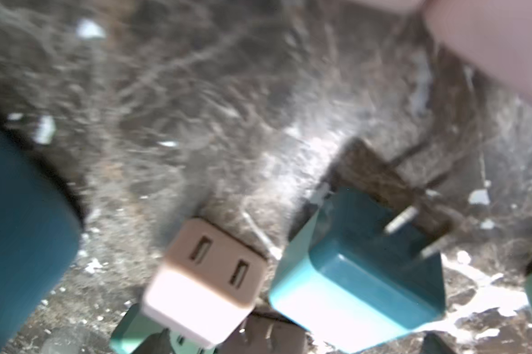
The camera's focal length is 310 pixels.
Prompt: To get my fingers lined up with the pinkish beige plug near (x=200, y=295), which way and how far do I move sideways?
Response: Around 4 centimetres to the left.

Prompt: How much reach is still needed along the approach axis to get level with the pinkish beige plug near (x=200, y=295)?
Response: I'd say 2 centimetres.

